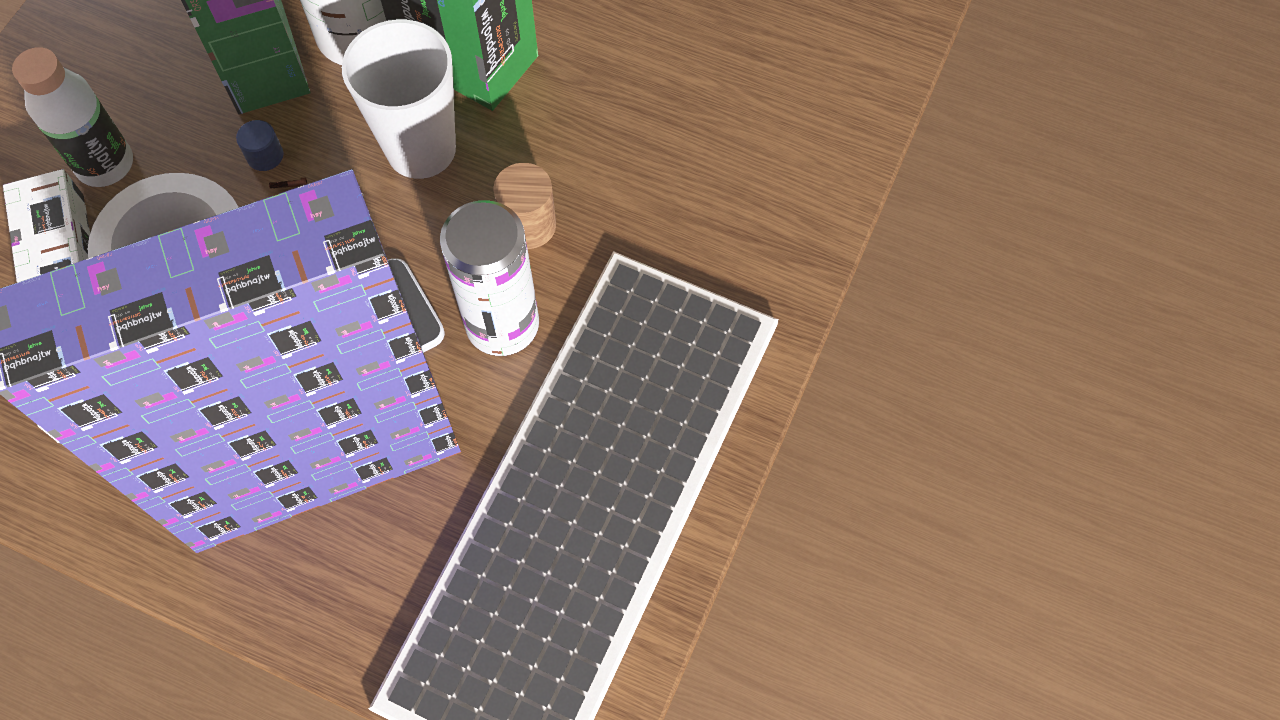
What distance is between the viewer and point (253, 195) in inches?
37.68

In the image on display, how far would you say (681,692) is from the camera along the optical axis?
65.20 inches

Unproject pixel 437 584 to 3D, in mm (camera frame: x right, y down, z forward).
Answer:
(-132, 146, 825)

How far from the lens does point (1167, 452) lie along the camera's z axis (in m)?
1.789

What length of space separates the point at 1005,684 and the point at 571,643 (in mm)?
1030

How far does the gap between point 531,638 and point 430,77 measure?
1.357 feet

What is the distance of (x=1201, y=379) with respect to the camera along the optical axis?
1833mm

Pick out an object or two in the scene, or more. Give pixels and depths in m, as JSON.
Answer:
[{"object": "cup", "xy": [402, 79], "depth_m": 0.938}, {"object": "can", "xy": [491, 276], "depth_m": 0.789}]

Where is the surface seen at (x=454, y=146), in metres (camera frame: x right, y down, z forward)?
(-0.141, -0.162, 0.962)

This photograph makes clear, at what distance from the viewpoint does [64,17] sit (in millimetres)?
1022

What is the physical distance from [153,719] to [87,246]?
930 millimetres

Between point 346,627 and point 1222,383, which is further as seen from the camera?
point 1222,383

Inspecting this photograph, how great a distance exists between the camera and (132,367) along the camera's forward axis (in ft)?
2.003

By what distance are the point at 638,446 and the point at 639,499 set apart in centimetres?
3.7

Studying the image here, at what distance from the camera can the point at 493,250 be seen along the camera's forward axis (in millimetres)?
787

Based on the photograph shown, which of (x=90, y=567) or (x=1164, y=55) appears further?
(x=1164, y=55)

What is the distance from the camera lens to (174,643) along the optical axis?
168.0 cm

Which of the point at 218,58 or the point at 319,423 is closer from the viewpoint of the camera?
the point at 319,423
